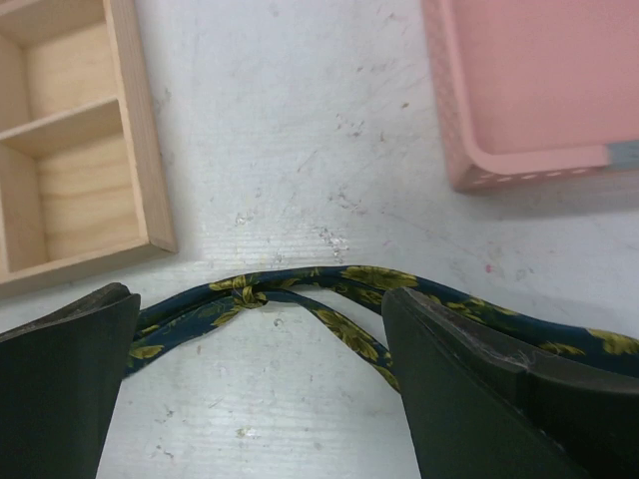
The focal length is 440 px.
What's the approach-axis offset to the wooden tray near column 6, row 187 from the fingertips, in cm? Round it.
Something like 16cm.
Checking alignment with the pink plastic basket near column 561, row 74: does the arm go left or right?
Pretty sure it's right.
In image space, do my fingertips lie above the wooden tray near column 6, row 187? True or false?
False.
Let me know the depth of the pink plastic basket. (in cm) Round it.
That's 30cm.
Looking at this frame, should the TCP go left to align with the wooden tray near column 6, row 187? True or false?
true
